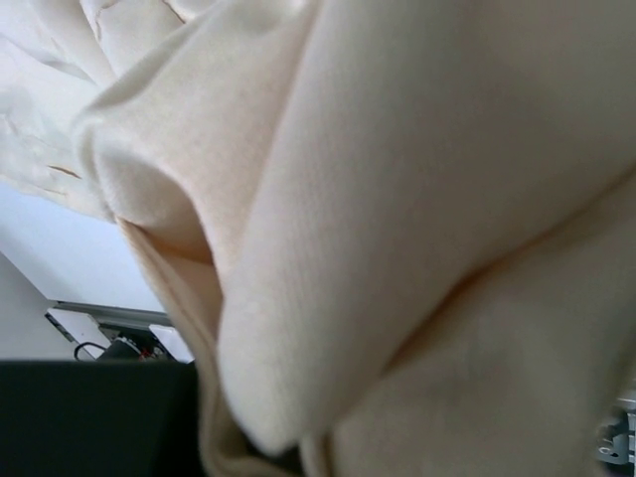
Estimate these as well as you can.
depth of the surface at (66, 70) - 324 millimetres.
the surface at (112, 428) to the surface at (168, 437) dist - 7 millimetres.
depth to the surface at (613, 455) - 332 millimetres.
